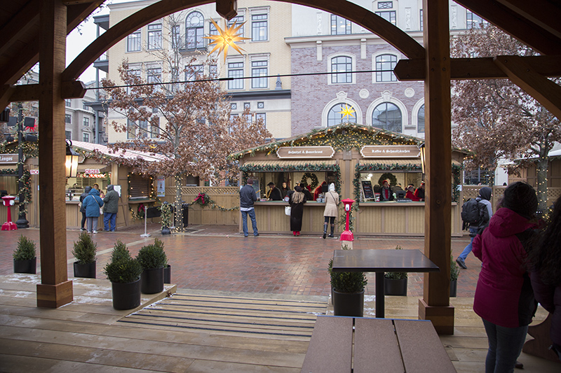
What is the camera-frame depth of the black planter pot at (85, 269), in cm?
599.2
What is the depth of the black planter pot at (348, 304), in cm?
389.5
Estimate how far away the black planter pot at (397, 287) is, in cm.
484.4
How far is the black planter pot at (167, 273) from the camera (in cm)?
566.0
